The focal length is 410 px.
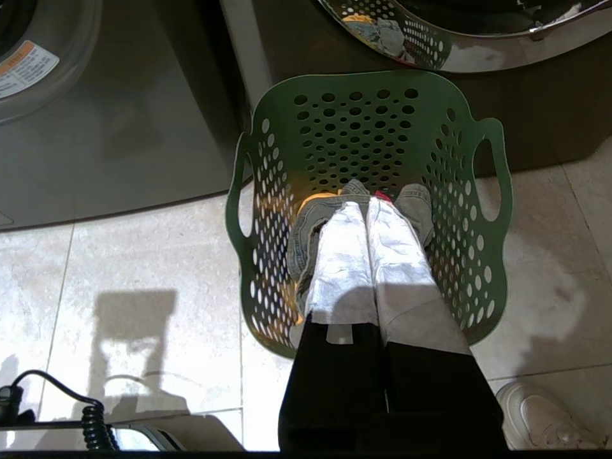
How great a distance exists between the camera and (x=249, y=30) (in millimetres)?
483

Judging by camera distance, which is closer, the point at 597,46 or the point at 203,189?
the point at 597,46

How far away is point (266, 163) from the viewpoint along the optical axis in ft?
1.841

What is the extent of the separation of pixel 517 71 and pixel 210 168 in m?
0.495

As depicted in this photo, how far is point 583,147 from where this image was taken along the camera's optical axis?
681 millimetres

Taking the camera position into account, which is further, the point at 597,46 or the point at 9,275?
the point at 9,275

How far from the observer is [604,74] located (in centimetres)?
53.2

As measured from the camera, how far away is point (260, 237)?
0.525 m

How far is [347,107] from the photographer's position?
0.557 m

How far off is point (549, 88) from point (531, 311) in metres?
0.353

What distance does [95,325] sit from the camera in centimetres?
72.3

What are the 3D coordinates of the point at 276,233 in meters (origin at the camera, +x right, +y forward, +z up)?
(-0.041, 0.593, -0.006)

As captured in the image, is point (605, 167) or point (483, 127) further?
point (605, 167)

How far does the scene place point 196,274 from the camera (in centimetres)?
74.4

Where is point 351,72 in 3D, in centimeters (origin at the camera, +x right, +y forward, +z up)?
(5.9, 52.1, 20.0)

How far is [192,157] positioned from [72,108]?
0.180 metres

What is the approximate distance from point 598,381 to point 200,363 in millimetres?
624

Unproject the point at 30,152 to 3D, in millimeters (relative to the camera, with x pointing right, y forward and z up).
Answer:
(-404, 624, 114)

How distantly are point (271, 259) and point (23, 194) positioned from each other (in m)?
0.463

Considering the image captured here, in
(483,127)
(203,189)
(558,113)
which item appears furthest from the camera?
(203,189)

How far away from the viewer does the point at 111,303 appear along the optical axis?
0.737m

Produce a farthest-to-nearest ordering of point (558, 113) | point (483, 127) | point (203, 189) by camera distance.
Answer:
1. point (203, 189)
2. point (558, 113)
3. point (483, 127)

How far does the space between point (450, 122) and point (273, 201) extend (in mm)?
262
